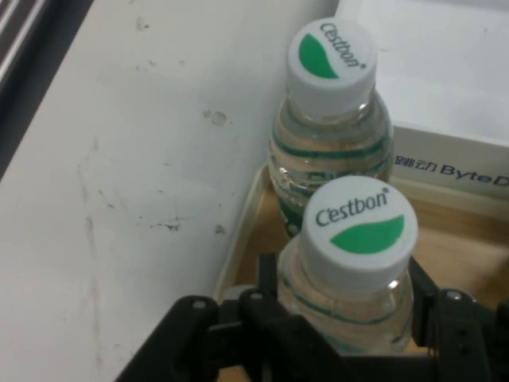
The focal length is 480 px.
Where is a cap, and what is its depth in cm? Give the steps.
Location: (332, 52)
Endpoints: (332, 17), (332, 114)
Size in the image = 114 - 17 = 97 px
Real size ≈ 3.4 cm
Distance = focal length × real size / size in the image = 480 × 3.4 / 97 = 16.8 cm
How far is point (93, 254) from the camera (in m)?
0.354
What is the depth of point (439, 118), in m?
0.360
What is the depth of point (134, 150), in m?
0.385
